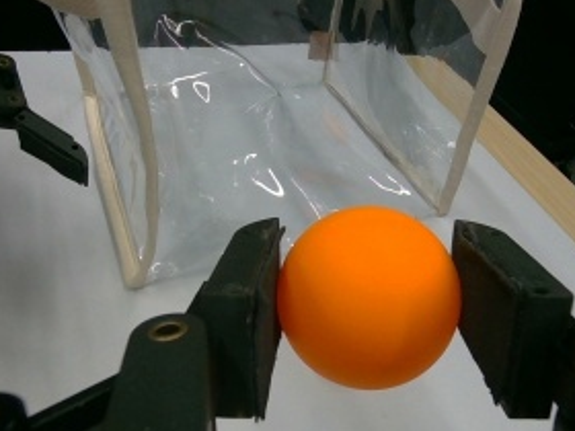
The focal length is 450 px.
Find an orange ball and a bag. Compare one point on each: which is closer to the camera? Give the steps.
Orange ball: at (368, 292), depth ≈ 8.0 cm
Bag: at (272, 91), depth ≈ 42.6 cm
Depths: 8.0 < 42.6
Answer: orange ball
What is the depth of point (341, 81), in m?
0.46
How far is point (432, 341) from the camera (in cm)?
8.3
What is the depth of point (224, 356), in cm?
7.3
